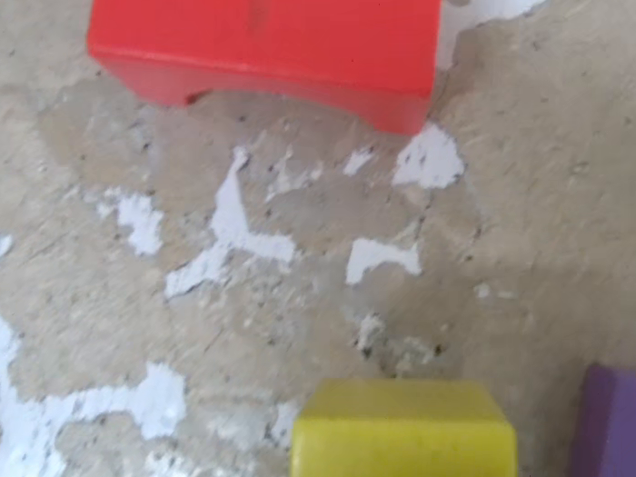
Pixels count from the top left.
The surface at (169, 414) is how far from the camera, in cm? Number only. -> 13.3
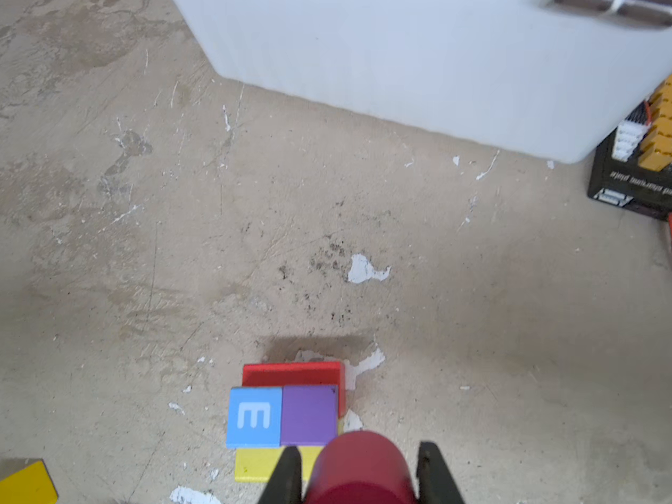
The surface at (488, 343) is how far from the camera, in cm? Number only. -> 23.6
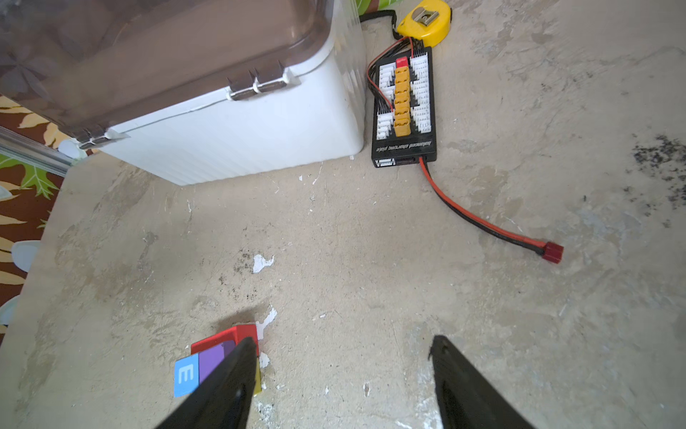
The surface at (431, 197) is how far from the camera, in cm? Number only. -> 24.4
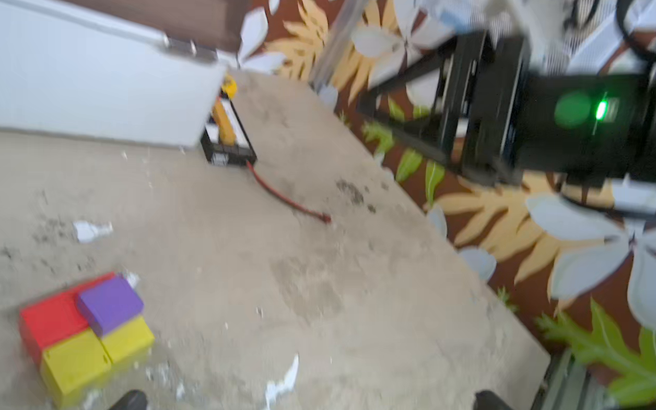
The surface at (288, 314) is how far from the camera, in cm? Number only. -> 35.8
